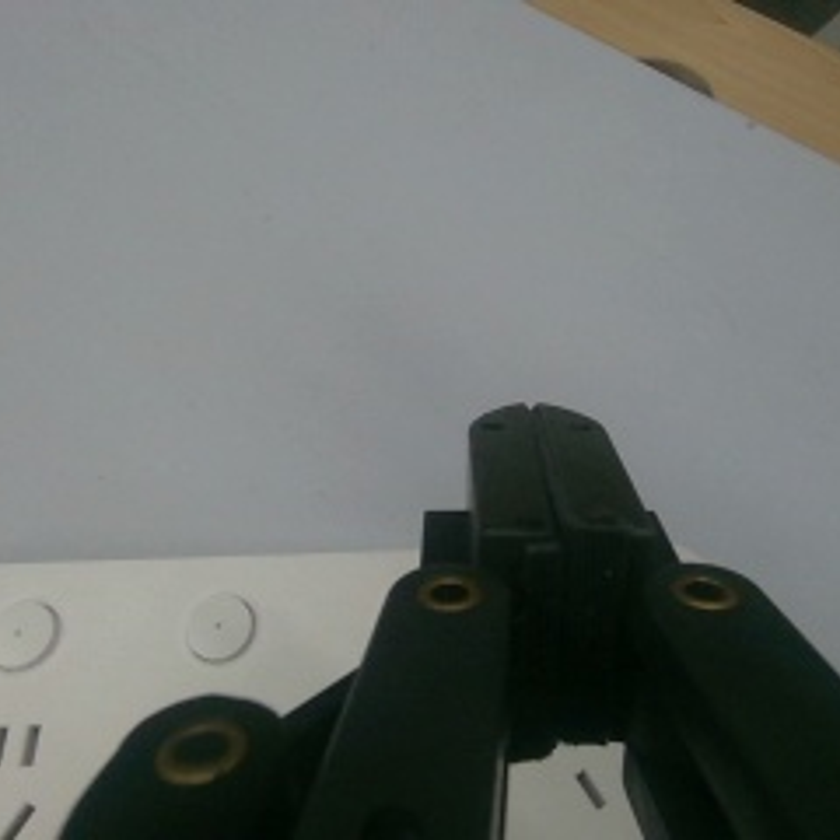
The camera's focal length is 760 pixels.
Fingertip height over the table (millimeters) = 100
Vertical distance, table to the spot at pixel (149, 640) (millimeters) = 31
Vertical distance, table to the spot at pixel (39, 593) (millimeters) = 30
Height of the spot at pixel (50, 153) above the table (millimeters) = 0
